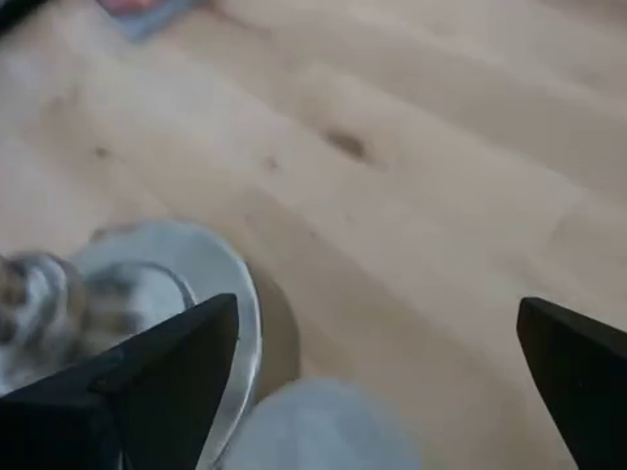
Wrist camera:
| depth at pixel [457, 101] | 20.8 cm. |
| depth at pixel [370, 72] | 24.0 cm. |
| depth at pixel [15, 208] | 29.8 cm. |
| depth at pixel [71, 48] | 38.4 cm. |
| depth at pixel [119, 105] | 31.5 cm. |
